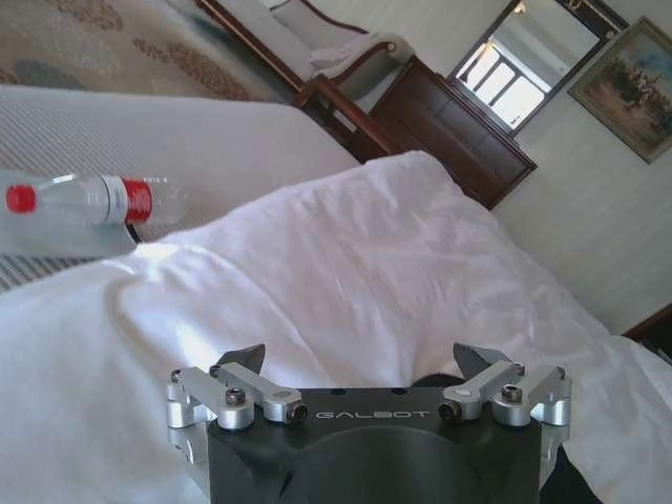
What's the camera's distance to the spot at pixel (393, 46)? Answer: 259 centimetres
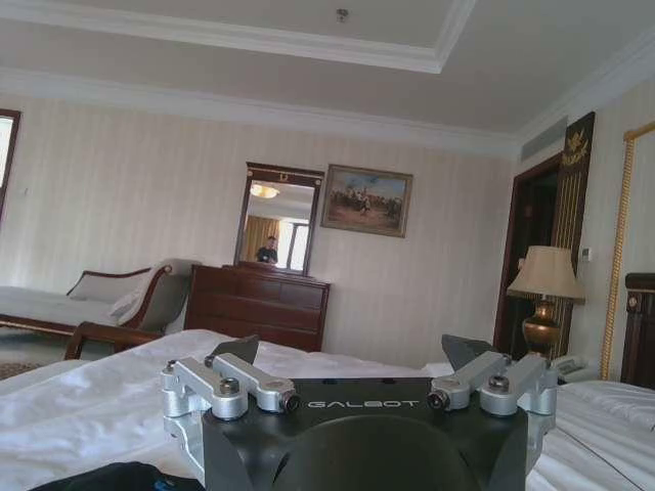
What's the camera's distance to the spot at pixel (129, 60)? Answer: 330 centimetres
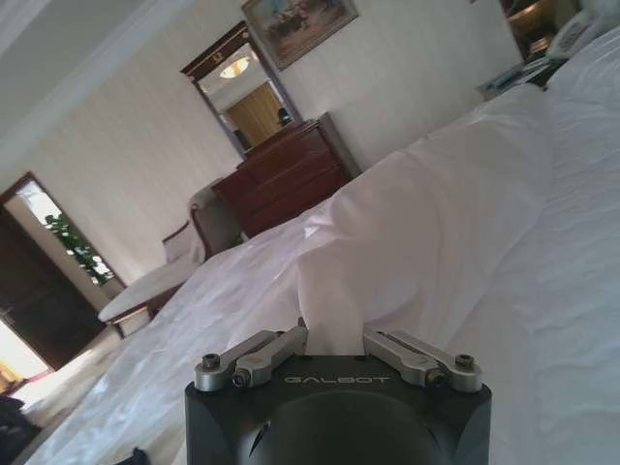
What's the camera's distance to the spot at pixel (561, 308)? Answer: 43 centimetres
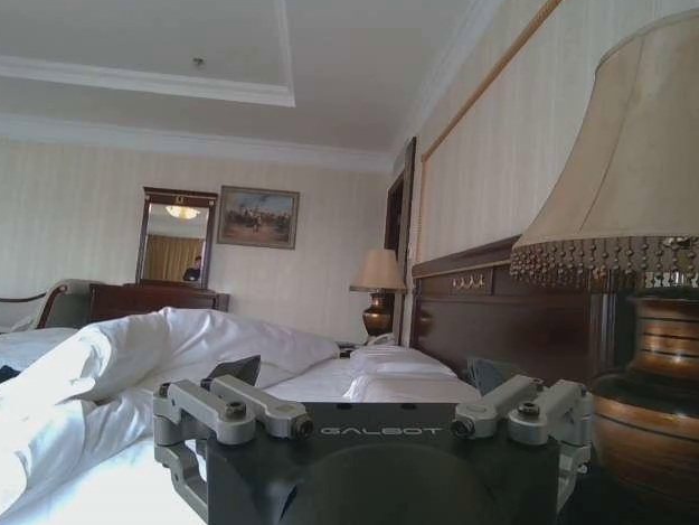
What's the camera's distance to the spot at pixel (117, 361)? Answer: 94 centimetres
